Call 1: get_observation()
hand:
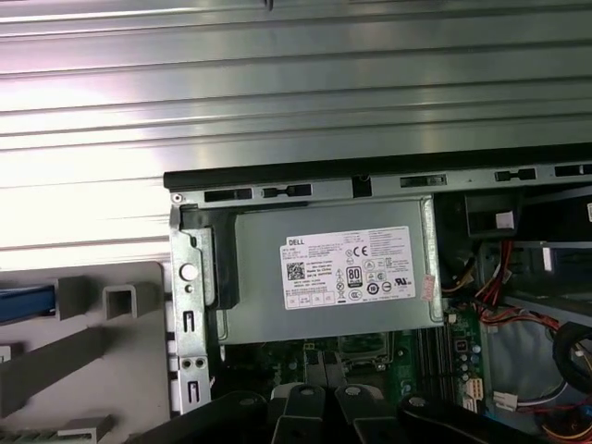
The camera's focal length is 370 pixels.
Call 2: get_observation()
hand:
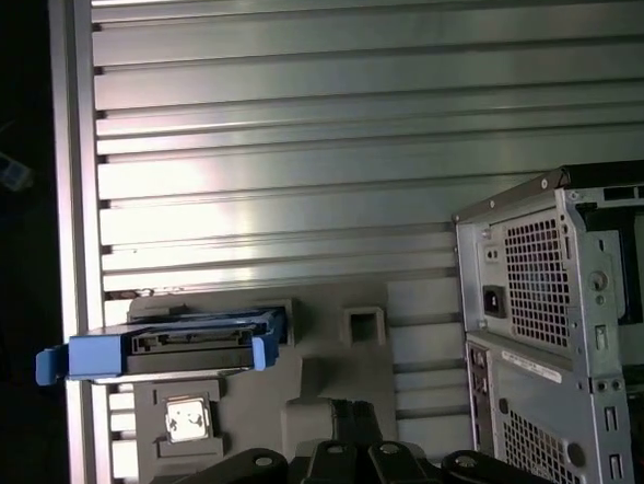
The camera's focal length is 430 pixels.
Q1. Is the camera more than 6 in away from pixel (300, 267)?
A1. Yes

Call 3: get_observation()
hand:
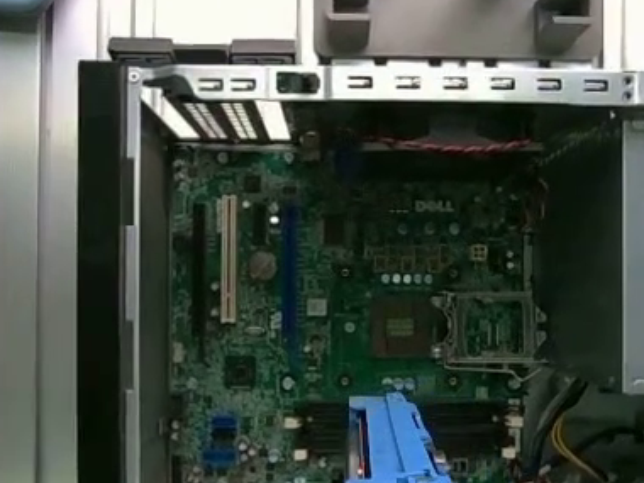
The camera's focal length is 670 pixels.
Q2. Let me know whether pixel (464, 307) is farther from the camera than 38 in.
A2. No

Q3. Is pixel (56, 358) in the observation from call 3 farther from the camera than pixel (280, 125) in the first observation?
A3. Yes

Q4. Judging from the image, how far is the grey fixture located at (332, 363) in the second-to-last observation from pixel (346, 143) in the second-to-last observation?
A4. 7.5 in

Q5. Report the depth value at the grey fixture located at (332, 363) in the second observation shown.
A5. 14.3 in

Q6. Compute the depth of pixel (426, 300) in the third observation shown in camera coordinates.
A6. 18.1 in

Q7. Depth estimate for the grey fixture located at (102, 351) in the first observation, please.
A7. 14.2 in

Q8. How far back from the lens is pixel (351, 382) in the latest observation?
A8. 17.9 in

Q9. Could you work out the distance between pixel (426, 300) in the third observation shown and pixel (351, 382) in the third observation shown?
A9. 3.0 in

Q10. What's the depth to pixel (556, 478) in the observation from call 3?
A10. 17.8 in

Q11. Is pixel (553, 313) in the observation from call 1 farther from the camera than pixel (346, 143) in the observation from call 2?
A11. No

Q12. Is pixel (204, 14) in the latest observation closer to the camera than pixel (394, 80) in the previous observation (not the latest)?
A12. No

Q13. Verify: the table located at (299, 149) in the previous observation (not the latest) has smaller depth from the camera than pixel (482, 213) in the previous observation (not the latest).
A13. No

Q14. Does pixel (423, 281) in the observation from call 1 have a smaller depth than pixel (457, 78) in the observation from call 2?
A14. Yes

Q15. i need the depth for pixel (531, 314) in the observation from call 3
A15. 17.2 in

